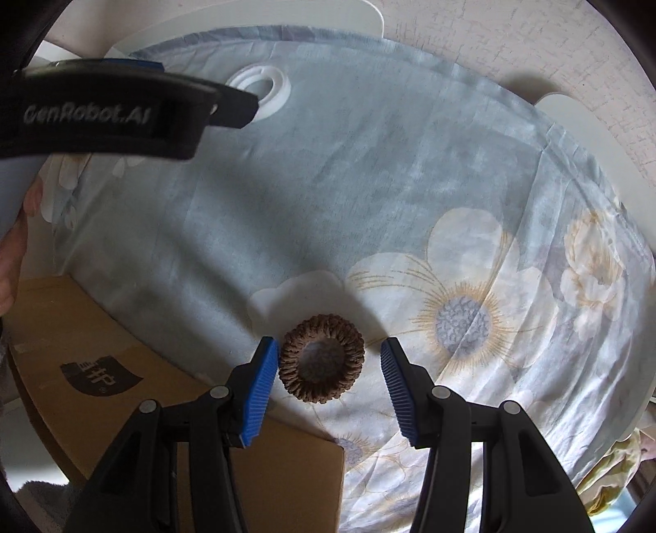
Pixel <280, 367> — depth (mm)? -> 120 millimetres.
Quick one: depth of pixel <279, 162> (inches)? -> 4.9 inches.
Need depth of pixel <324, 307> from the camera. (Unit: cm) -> 12.5 centimetres.
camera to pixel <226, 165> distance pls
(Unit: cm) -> 12.7 centimetres.
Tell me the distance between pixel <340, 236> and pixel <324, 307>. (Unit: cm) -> 3.6 centimetres.
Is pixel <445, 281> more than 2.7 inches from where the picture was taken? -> Yes.
